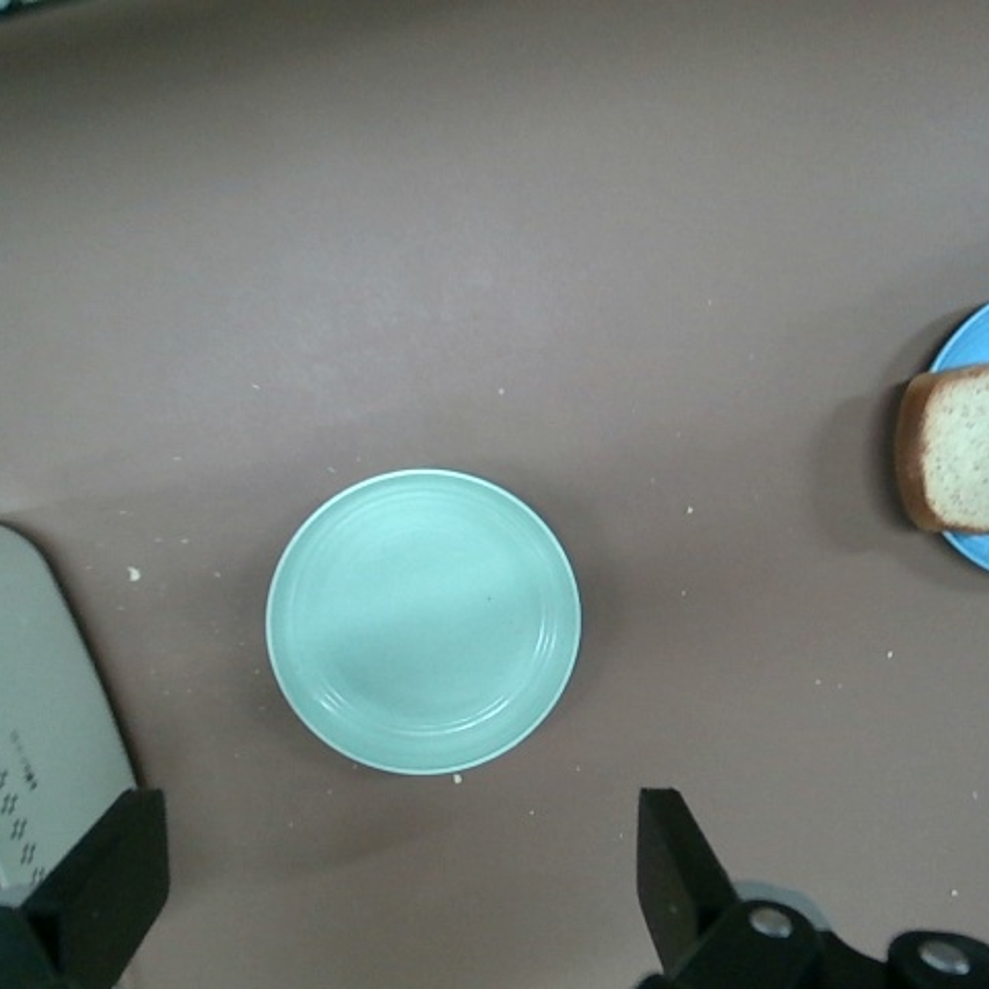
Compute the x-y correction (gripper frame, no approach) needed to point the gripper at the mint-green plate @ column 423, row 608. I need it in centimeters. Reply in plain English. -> To center the mint-green plate @ column 423, row 608 on the tool axis, the gripper moves 1.1 cm to the left and 3.7 cm down.
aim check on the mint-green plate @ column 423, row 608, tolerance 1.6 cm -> No.
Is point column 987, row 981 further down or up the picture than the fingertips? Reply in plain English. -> Point column 987, row 981 is further down in the picture.
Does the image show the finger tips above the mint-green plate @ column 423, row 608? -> No.
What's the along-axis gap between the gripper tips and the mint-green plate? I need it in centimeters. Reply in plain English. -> The forward distance from the fingertips along the tool axis to the mint-green plate is 35.3 cm.
